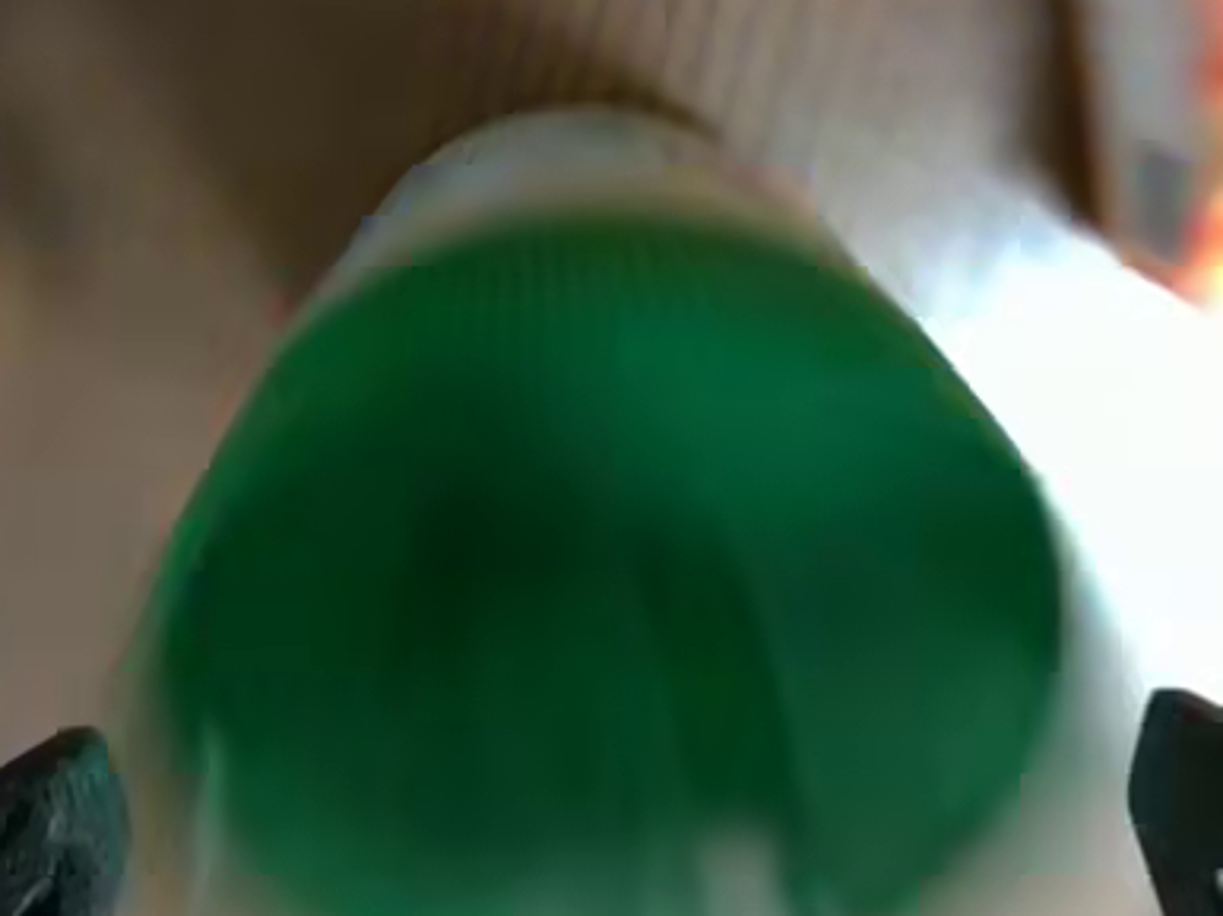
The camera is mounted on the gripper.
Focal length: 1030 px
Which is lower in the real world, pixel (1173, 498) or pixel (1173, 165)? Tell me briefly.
Pixel (1173, 498) is lower.

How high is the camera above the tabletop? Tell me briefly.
The camera is at 13.7 cm.

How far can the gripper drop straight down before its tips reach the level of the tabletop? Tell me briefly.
The tips are 6.3 cm up.

